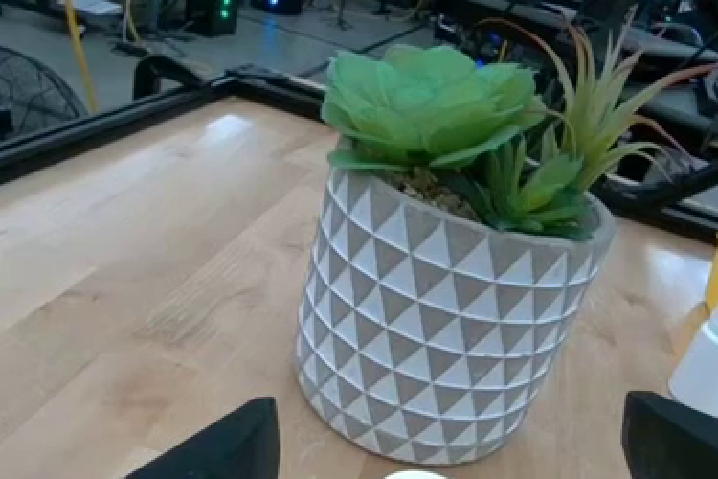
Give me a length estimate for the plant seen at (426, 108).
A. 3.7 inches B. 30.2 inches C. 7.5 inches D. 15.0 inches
A
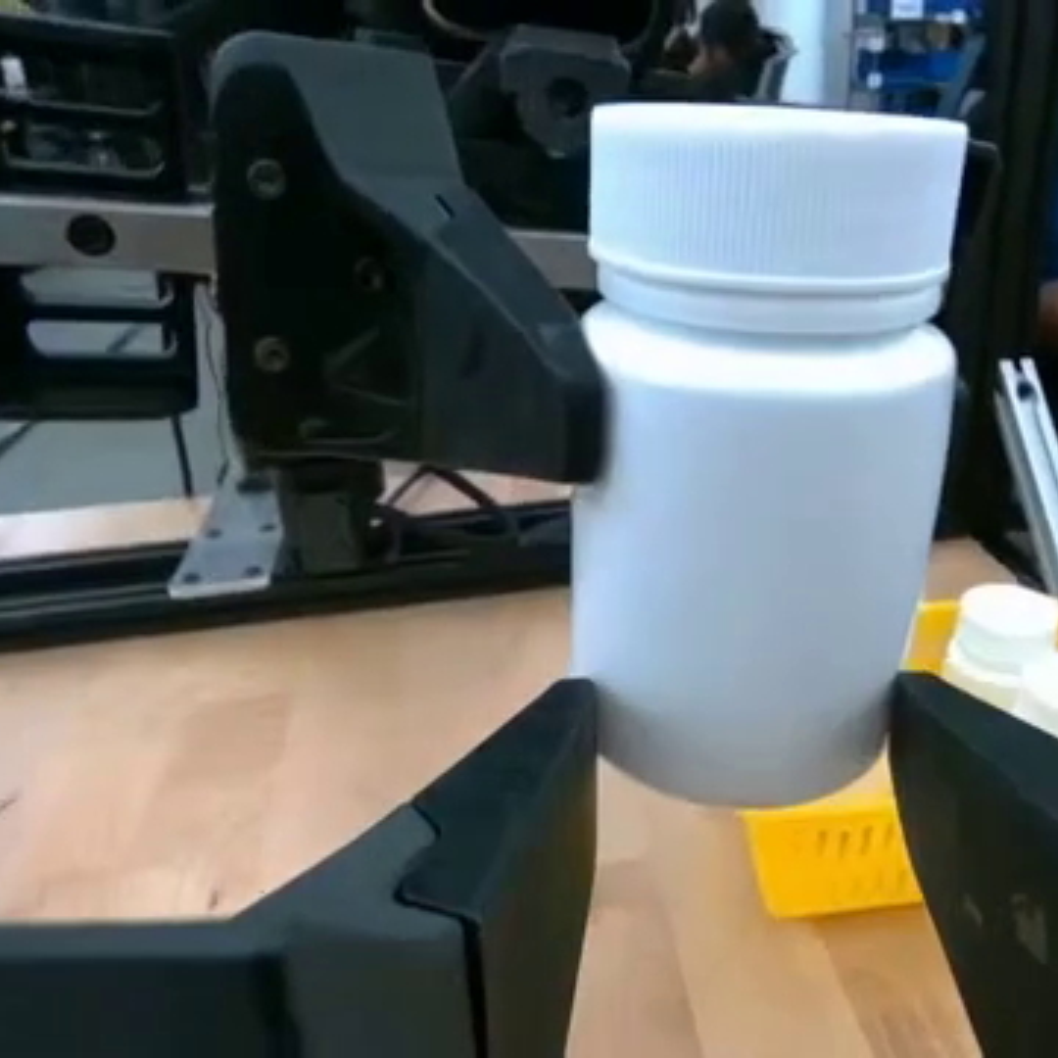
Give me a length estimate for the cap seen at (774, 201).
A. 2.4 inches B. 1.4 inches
B
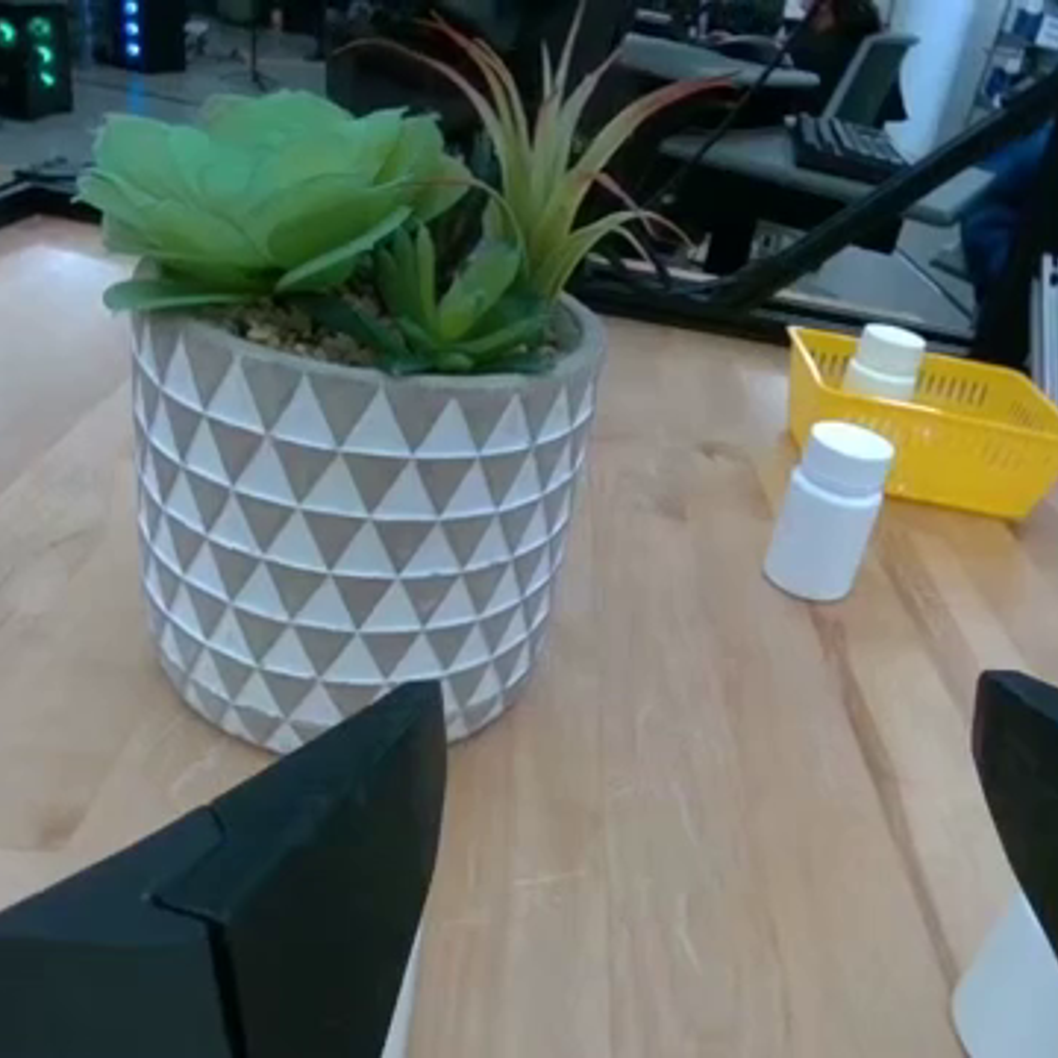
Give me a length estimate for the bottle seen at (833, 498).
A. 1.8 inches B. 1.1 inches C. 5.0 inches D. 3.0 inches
D
